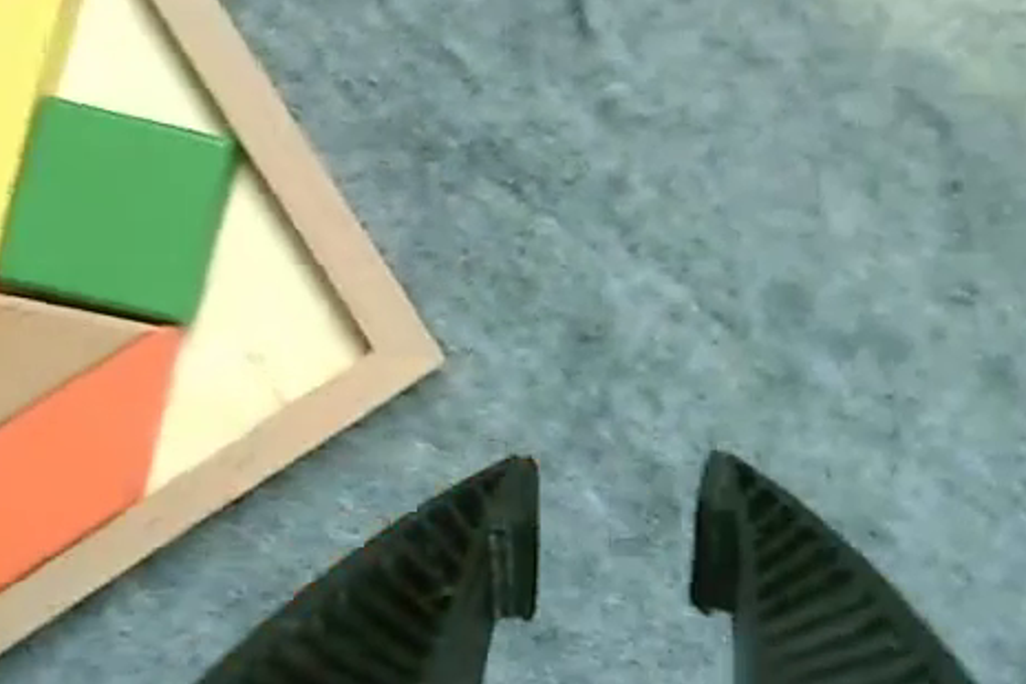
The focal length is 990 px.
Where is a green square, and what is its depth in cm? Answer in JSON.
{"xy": [115, 208], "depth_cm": 18.6}
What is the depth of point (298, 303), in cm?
19.4
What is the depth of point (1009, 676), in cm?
20.8
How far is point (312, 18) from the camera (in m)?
0.199
